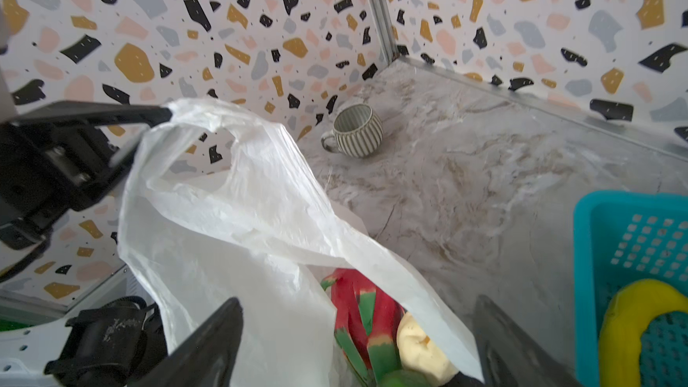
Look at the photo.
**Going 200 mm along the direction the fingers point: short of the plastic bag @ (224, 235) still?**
no

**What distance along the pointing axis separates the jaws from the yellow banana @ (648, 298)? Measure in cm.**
about 11.0 cm

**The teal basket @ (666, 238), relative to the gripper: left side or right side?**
right

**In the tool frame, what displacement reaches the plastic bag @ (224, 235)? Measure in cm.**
10.4 cm left / 5.5 cm down / 10.0 cm forward

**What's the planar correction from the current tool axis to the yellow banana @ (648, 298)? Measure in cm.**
29.2 cm right / 14.4 cm down

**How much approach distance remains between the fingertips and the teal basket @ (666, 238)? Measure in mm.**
about 131 mm

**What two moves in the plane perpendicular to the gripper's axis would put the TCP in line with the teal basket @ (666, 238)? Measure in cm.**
30.4 cm right / 9.0 cm down

